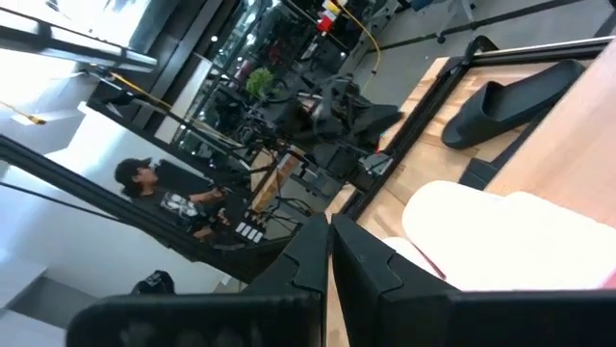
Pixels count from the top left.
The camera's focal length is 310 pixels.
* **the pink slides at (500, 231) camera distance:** 8.9 in
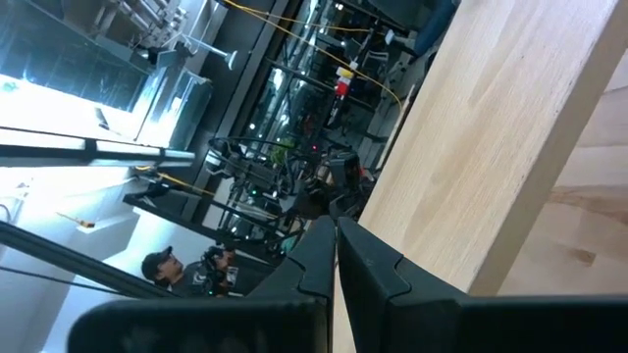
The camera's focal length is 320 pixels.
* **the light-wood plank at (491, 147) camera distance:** 6.0 in
